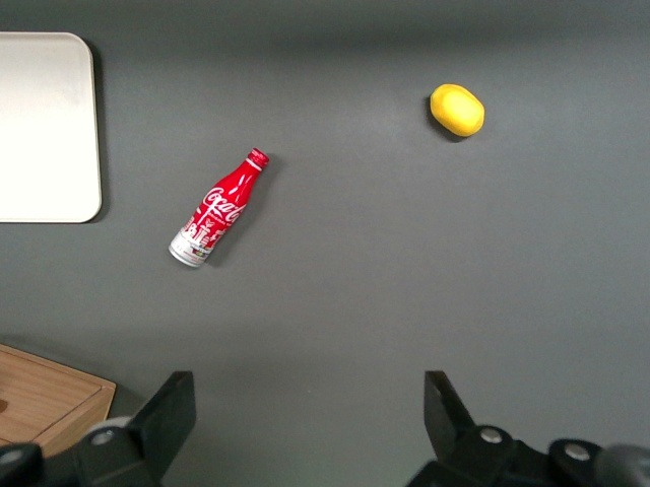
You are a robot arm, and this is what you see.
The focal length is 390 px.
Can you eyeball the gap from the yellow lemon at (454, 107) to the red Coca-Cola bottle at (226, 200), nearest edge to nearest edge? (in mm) about 233 mm
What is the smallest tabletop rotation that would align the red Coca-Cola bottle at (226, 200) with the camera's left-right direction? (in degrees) about 51°
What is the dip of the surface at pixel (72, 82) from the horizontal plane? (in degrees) about 1°
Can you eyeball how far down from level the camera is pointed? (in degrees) about 83°
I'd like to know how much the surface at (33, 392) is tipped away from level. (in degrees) about 90°
